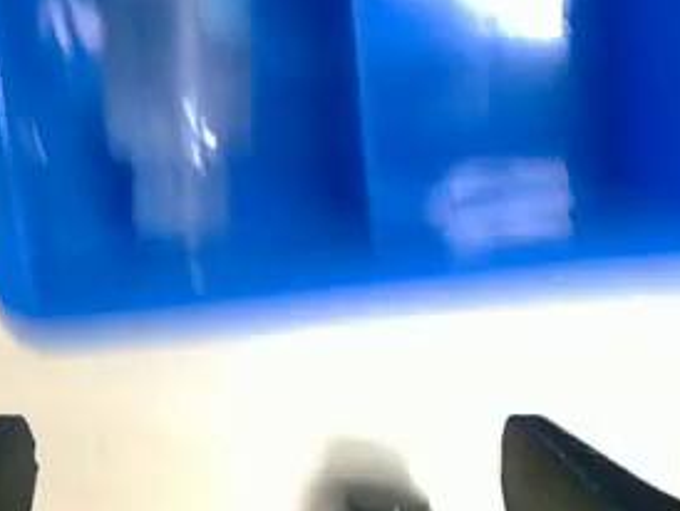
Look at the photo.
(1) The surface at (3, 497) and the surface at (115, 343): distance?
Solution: 175mm.
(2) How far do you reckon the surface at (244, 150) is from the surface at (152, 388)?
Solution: 83mm.
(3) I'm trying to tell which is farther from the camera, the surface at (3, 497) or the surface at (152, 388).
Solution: The surface at (152, 388).
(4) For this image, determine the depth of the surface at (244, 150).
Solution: 287mm.
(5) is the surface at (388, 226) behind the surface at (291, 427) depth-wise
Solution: No.
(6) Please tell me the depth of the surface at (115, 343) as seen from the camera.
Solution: 306mm.
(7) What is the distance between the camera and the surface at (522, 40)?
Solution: 294mm.
